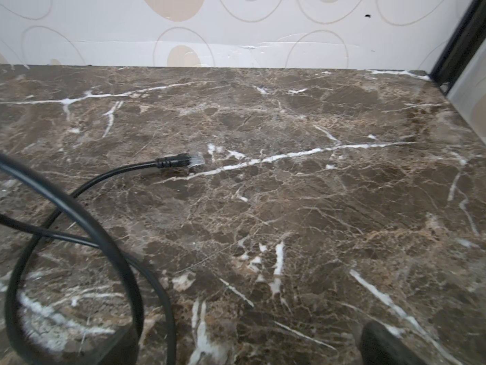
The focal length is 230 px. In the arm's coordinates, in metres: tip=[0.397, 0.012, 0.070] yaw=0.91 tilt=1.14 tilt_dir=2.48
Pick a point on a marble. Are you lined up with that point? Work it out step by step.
Marble: at (349, 213)
Where the gripper would land if lowered straight down: (248, 357)
Gap right in the picture ~ 0.089 m
Gap up in the picture ~ 0.099 m
Picture right, in the arm's axes = (cos(yaw), sin(yaw)) = (cos(0.91), sin(0.91)) = (0.614, 0.790)
Picture up, in the arm's axes = (-sin(yaw), cos(yaw)) = (-0.790, 0.614)
Move = gap right * picture right + gap up * picture up = 0.089 * (0.614, 0.790) + 0.099 * (-0.790, 0.614) = (-0.024, 0.131) m
Goal = tip + move = (0.397, 0.012) + (-0.024, 0.131) = (0.373, 0.143) m
Length of the move = sqrt((-0.024)**2 + 0.131**2) = 0.133 m
Lined up (within 0.02 m)? 0.133 >= 0.02, so no
